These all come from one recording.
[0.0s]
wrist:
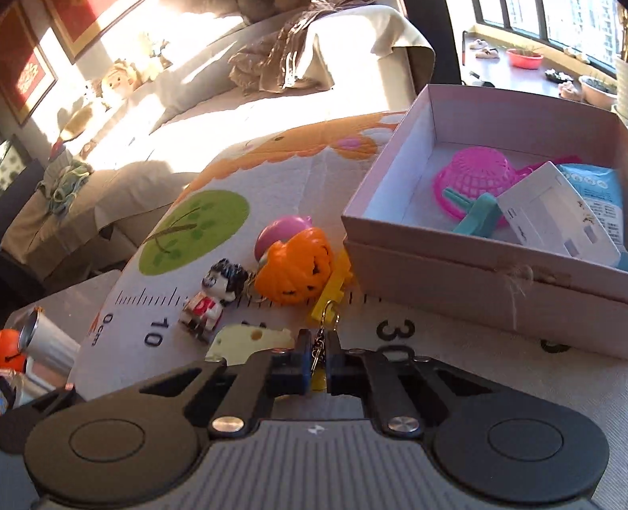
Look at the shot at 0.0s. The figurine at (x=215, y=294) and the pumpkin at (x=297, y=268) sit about 2.8 inches from each other.
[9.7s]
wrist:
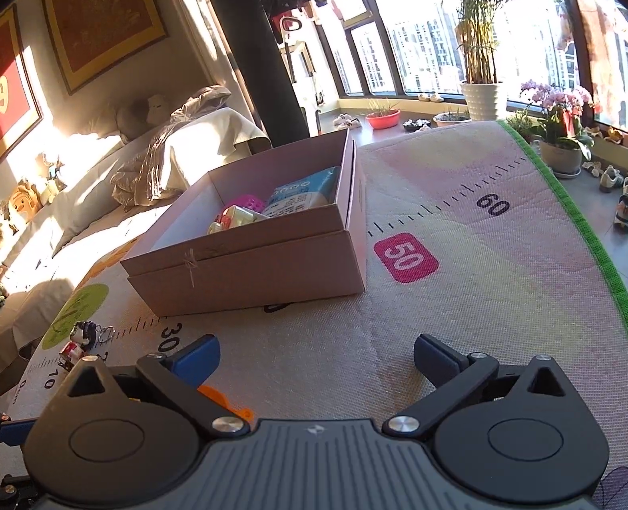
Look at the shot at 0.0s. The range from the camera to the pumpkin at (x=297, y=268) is 7.2 inches.
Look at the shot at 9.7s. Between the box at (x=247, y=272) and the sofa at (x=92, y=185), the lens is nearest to the box.
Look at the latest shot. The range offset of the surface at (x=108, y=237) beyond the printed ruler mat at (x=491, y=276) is 29.5 inches.
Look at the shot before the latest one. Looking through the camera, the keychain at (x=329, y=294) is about 7.3 inches away.
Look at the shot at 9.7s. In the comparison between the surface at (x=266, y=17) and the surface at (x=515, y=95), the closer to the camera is the surface at (x=266, y=17).
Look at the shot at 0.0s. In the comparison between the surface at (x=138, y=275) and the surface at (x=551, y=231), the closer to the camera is the surface at (x=551, y=231).
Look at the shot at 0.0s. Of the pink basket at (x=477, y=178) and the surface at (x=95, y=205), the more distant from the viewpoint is the surface at (x=95, y=205).
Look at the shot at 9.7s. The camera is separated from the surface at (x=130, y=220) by 37.3 inches.
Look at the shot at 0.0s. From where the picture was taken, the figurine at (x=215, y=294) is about 8.3 inches away.
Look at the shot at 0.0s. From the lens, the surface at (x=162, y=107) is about 51.9 inches away.
